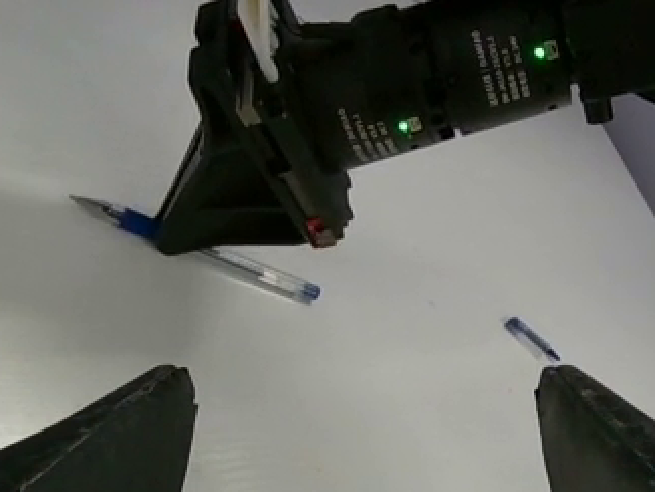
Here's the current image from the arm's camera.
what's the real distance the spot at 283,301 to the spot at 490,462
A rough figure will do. ~0.15 m
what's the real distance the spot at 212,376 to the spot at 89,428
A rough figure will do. ~0.26 m
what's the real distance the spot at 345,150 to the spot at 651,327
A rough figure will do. ~0.46 m
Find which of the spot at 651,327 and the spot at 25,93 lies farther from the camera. the spot at 651,327
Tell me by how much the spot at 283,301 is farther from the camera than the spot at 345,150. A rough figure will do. ~0.10 m
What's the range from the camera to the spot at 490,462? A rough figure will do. ~0.44 m
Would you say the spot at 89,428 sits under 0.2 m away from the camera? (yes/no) yes
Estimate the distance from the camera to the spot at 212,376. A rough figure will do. ~0.36 m
